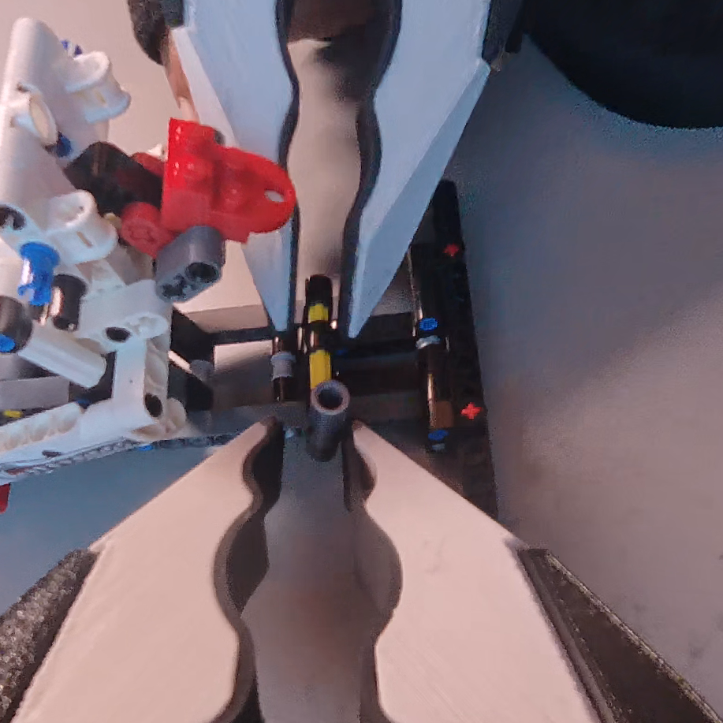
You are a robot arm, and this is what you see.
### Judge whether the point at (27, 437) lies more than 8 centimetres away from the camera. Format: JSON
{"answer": true}

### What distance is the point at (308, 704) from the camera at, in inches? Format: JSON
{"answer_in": 5.5}

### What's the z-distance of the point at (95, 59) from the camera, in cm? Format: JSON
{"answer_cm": 12.4}

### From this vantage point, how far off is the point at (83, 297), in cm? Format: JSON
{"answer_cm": 12.5}

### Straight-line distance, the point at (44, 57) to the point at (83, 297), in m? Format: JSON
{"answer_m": 0.039}

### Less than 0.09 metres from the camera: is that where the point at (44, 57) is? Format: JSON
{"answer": false}

